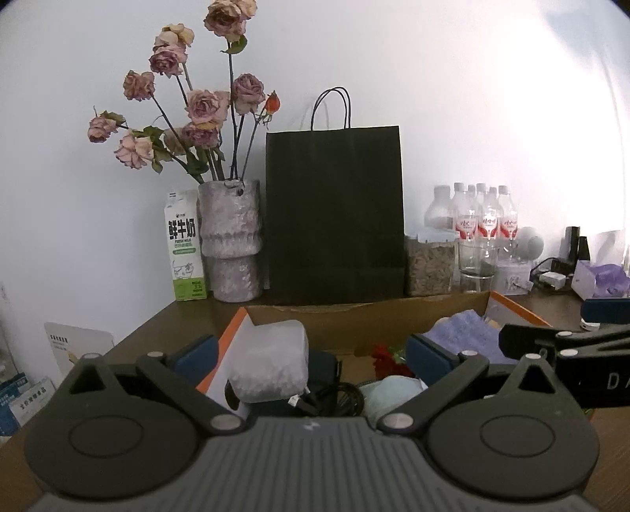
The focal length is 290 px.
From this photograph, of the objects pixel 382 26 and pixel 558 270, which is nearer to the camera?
pixel 382 26

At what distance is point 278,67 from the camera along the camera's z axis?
573 mm

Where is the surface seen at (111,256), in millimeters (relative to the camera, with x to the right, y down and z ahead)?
(-579, -20, 704)

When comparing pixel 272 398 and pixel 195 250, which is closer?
pixel 272 398

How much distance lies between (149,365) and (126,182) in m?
0.767

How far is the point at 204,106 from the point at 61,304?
90.1cm

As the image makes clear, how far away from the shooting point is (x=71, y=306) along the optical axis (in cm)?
75.6

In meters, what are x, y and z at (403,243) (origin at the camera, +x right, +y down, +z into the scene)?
(0.167, -0.036, 0.526)

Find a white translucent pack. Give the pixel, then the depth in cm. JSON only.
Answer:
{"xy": [271, 360], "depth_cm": 24.5}

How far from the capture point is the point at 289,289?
565mm

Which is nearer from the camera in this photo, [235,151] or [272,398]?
[272,398]

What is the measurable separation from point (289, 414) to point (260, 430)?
0.183 m

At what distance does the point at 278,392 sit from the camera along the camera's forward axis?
234mm

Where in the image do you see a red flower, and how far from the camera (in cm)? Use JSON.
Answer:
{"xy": [388, 356], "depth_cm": 27.8}

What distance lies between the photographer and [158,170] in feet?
1.577

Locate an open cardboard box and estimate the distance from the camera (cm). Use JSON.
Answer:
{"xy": [354, 319], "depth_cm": 35.1}

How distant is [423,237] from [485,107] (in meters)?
0.402

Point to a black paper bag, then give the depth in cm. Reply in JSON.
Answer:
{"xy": [334, 212], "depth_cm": 53.0}

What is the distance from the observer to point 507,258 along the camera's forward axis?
1.829 feet

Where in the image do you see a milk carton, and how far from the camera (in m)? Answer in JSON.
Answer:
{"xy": [185, 256], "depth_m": 0.583}

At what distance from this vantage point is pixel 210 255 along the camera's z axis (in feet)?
1.820

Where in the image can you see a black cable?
(338, 397)

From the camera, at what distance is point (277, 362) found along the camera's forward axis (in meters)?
0.243
